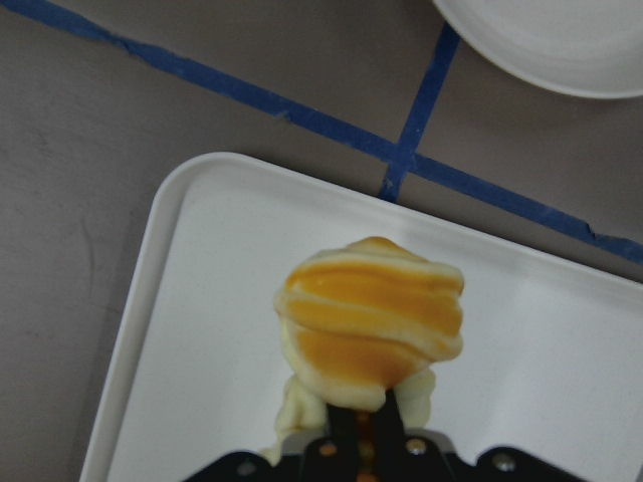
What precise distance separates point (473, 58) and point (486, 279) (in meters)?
0.109

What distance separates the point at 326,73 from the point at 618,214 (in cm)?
16.6

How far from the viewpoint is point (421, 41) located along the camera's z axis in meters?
0.223

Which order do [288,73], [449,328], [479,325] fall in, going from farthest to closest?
[479,325]
[288,73]
[449,328]

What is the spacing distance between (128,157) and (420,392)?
170 mm

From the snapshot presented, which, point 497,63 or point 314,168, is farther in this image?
point 314,168

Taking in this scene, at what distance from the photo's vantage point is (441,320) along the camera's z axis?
5.63 inches

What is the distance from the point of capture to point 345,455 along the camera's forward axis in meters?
0.111

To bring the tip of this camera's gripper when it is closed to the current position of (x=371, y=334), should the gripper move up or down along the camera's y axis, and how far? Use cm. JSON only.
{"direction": "up", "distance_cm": 3.0}

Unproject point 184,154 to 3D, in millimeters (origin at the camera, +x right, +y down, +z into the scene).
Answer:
(-67, -42, 224)

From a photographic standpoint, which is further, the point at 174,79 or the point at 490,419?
the point at 490,419

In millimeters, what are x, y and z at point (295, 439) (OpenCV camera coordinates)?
(-8, 54, 127)

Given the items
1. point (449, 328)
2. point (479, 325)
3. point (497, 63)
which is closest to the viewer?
point (449, 328)

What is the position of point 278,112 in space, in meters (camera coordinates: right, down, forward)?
(-0.021, -0.061, 0.224)

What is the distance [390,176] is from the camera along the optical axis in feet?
0.759

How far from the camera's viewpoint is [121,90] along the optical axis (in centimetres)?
21.8

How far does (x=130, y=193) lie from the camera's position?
22.5cm

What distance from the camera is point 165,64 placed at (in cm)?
21.8

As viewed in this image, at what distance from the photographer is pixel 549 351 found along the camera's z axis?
246 mm

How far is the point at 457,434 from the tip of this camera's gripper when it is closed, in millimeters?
118

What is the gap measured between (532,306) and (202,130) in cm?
18.9

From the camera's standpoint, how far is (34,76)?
21.5 centimetres

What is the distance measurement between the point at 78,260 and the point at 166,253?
44mm

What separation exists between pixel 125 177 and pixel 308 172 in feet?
0.289

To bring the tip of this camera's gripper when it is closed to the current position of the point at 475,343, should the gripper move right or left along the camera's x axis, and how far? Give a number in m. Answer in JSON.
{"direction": "right", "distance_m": 0.067}

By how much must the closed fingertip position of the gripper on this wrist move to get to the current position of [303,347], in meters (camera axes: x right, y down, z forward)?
(-0.018, -0.026, -0.024)
